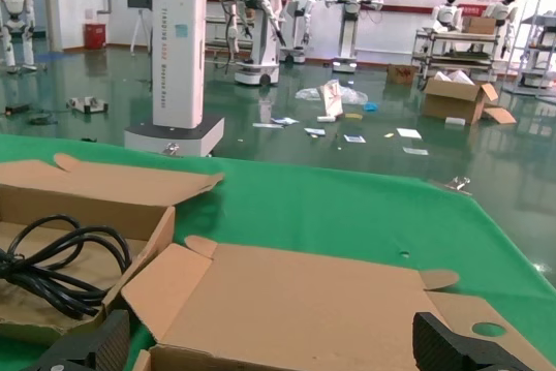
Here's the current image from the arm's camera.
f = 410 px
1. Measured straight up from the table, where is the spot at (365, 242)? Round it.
0 cm
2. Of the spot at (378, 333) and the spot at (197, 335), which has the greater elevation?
the spot at (197, 335)
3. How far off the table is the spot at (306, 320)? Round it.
3 cm
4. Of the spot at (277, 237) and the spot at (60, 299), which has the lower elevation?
the spot at (277, 237)
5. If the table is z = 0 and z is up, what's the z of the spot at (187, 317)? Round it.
5 cm
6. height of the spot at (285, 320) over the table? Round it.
4 cm
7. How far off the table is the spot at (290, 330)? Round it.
4 cm
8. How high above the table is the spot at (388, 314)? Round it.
2 cm
